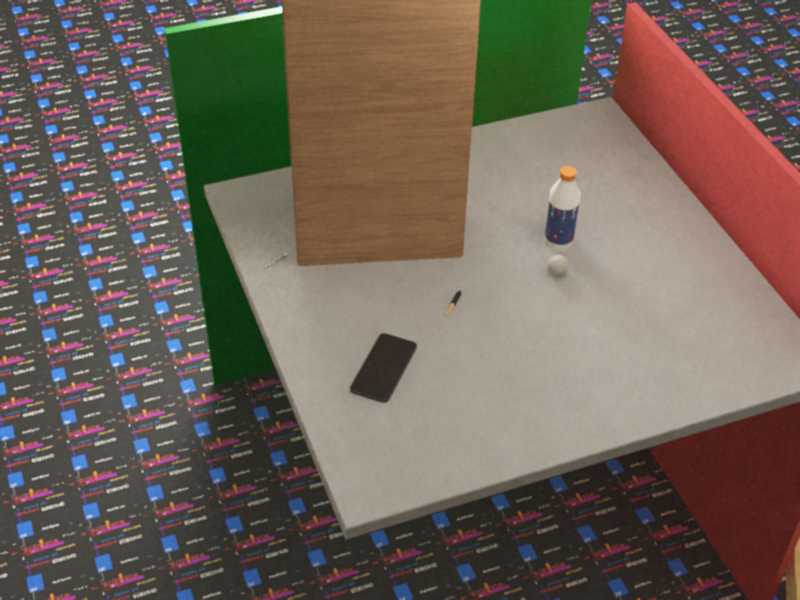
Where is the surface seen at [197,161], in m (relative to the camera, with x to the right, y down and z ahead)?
(-0.439, -0.300, 2.655)

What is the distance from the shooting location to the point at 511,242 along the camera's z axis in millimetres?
2389

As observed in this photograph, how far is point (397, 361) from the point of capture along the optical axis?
214.9 cm

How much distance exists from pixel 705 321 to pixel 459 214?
0.492 m

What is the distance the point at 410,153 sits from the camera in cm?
216.8

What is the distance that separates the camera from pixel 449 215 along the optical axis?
2.279 meters

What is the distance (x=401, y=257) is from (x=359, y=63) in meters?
0.448

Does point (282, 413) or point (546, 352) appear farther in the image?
point (282, 413)

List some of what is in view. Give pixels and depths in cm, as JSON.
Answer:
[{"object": "bottle", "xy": [562, 211], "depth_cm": 230.5}]

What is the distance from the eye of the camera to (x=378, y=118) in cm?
210.9

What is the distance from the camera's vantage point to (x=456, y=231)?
2309 mm

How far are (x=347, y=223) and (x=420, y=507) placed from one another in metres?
0.588

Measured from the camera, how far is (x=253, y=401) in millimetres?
3115

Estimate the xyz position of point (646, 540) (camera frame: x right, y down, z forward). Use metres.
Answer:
(0.570, 0.556, 2.831)

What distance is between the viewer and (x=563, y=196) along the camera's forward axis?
228.6 cm

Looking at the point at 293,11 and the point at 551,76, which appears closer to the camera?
the point at 293,11

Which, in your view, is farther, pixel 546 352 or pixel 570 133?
pixel 570 133

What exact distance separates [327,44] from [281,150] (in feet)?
2.430
